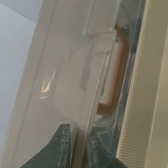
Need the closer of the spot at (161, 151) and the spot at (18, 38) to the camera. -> the spot at (161, 151)
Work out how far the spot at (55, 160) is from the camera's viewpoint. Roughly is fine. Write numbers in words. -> nine centimetres
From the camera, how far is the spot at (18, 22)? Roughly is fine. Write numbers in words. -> sixty-five centimetres
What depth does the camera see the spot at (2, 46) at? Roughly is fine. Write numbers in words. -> fifty-nine centimetres
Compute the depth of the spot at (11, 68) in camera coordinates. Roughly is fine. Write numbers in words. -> sixty centimetres
